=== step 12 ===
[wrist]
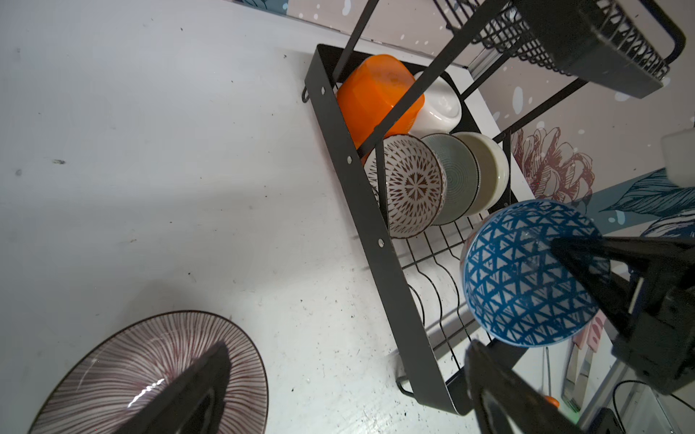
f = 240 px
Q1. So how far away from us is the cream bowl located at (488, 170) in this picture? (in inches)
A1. 12.3

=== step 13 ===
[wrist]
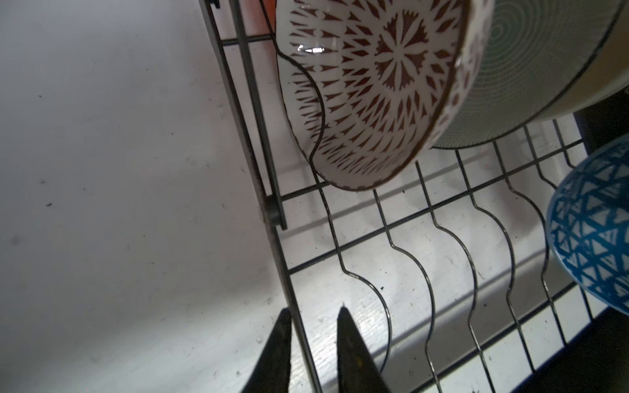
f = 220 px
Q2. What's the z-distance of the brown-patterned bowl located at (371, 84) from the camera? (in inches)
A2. 4.7

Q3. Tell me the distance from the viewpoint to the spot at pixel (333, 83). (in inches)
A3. 5.4

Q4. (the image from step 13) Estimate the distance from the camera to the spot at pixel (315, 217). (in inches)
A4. 5.8

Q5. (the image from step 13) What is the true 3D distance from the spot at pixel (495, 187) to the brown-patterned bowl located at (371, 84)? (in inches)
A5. 5.3

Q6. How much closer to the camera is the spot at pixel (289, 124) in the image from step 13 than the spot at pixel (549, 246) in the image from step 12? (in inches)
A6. 2.6

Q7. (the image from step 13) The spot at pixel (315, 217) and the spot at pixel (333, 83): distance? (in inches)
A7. 3.1

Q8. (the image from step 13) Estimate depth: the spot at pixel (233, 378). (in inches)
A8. 5.1

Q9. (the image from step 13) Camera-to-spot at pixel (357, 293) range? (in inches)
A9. 5.8

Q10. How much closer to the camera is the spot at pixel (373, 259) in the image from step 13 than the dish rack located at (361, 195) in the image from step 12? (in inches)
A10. 4.7

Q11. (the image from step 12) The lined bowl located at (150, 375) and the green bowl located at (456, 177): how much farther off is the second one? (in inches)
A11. 4.8

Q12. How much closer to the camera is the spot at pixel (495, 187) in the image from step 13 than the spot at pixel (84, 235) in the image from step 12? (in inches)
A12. 1.0

